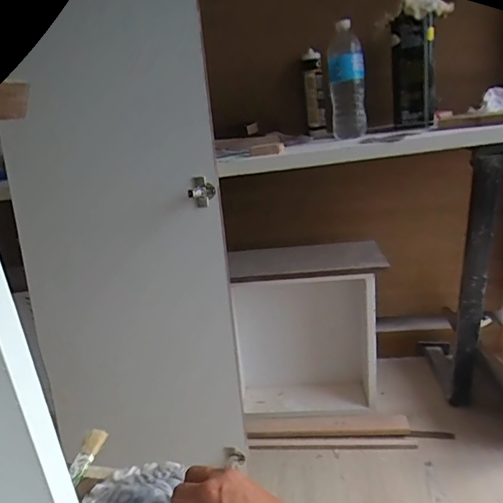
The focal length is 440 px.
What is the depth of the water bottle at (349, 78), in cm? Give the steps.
Opposite edges: (343, 19), (350, 138)
Real size ≈ 26.9 cm
Size in the image = √((350 - 343)² + (138 - 19)²) = 119 px
Distance = focal length · real size / size in the image = 440 · 26.9 / 119 = 99.5 cm
